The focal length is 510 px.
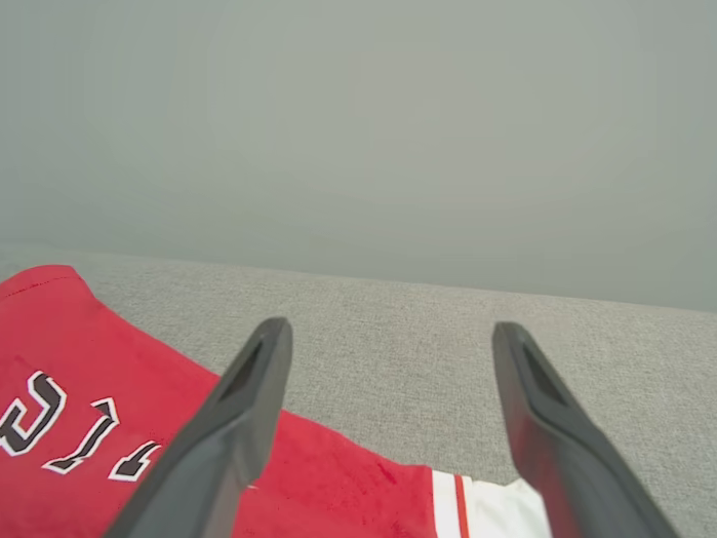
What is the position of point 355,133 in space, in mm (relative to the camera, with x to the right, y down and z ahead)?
(-3, -158, 598)

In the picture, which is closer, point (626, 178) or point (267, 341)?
point (267, 341)

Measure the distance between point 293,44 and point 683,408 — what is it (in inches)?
19.74

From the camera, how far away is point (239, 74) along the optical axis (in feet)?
1.932

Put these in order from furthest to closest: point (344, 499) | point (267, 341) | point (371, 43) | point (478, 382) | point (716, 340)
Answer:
point (371, 43) > point (716, 340) > point (478, 382) > point (344, 499) > point (267, 341)

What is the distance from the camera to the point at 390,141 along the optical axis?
0.594 meters

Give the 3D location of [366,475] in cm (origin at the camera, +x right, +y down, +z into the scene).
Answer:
(0.4, 9.5, 22.8)

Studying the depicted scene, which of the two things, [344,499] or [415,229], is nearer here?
[344,499]

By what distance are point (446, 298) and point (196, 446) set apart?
347 mm

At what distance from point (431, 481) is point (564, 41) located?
1.535 feet

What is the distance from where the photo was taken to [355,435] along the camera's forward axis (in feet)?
0.865

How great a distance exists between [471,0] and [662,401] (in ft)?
1.361

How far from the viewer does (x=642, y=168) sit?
557mm

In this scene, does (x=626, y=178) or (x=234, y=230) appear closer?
(x=626, y=178)

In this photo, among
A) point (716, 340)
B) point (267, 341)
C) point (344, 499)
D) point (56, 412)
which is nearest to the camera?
point (267, 341)

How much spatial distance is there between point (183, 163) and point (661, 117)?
0.566 metres

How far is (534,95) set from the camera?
0.541m

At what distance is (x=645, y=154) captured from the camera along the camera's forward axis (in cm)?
54.8

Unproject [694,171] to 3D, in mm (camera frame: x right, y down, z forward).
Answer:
(374, -108, 547)

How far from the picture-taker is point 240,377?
9.0 cm

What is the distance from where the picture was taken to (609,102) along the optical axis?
1.739 ft

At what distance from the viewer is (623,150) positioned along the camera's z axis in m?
0.551

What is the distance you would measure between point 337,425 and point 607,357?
0.194 metres
